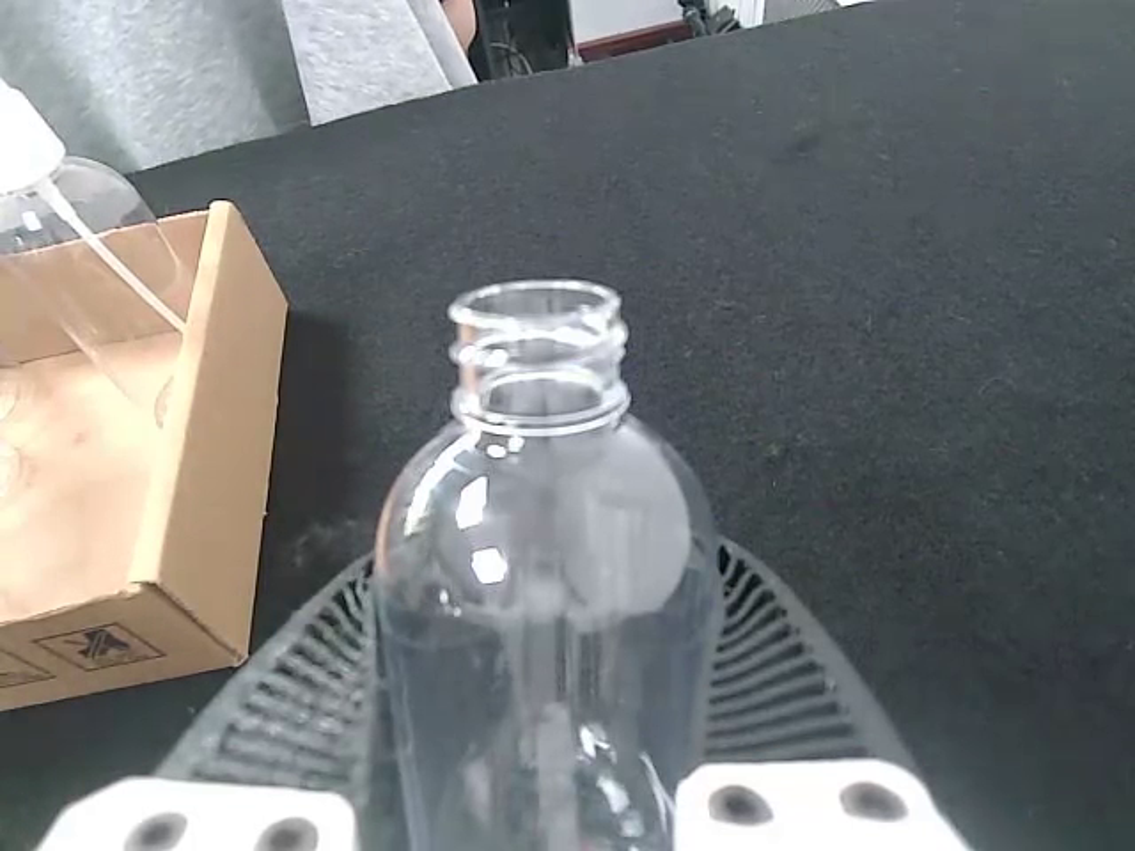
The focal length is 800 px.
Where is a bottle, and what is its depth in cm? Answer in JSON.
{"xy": [84, 249], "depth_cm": 22.2}
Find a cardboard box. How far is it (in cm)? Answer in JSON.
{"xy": [180, 491], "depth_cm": 20.3}
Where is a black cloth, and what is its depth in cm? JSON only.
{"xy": [857, 220], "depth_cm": 27.7}
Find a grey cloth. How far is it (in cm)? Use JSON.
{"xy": [144, 84], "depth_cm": 42.8}
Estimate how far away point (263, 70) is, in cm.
44.2
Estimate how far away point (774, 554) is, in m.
0.22
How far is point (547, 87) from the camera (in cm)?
35.4
